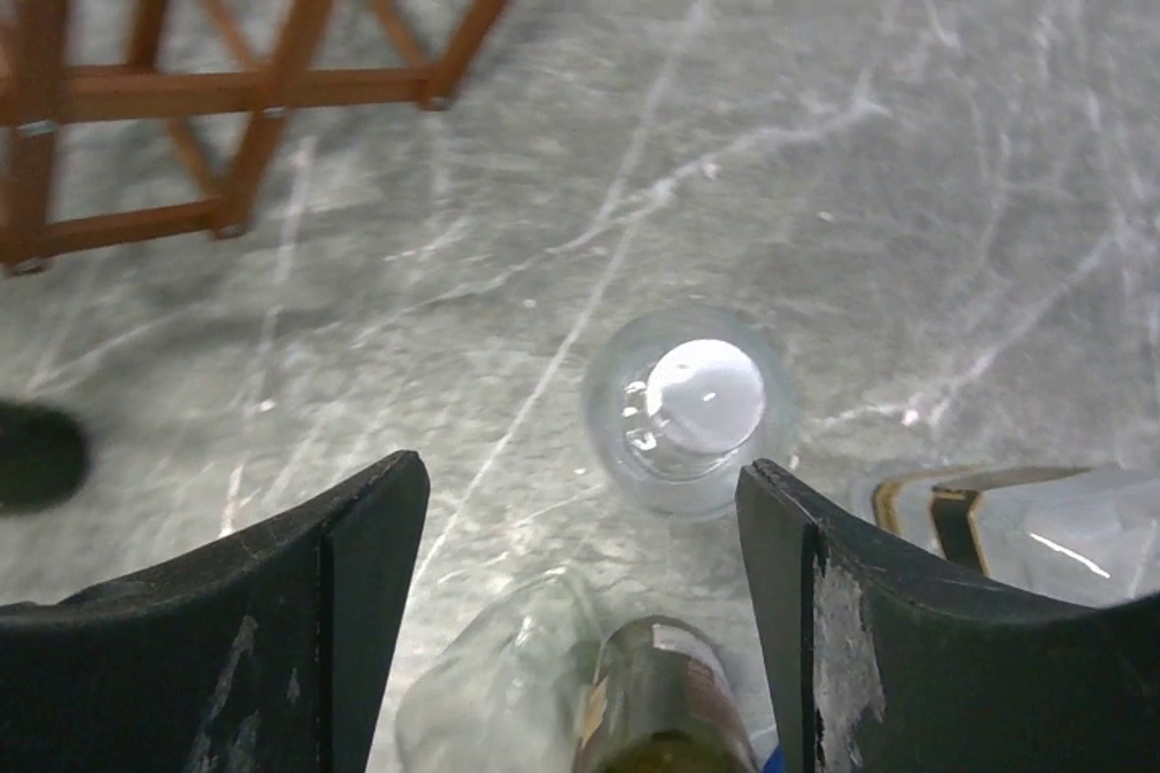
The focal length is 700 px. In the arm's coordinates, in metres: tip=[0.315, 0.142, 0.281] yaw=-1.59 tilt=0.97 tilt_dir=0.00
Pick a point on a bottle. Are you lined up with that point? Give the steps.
Bottle: pixel (0, 451)
Spot straight below the gripper: (607, 461)
Gap right in the picture ≈ -0.333 m
Gap up in the picture ≈ 0.004 m
Picture right, in the arm's axes = (cos(yaw), sin(yaw)) = (cos(-1.59), sin(-1.59)) = (-0.019, -1.000)
Picture up, in the arm's axes = (-sin(yaw), cos(yaw)) = (1.000, -0.019)
Move = gap right · picture right + gap up · picture up = -0.333 · (-0.019, -1.000) + 0.004 · (1.000, -0.019) = (0.010, 0.333) m
Target = tip + move = (0.315, 0.142) + (0.010, 0.333) = (0.325, 0.475) m
Distance to move = √(0.010² + 0.333²) = 0.333 m
Lined up (within 0.02 m)? 0.333 ≥ 0.02, so no
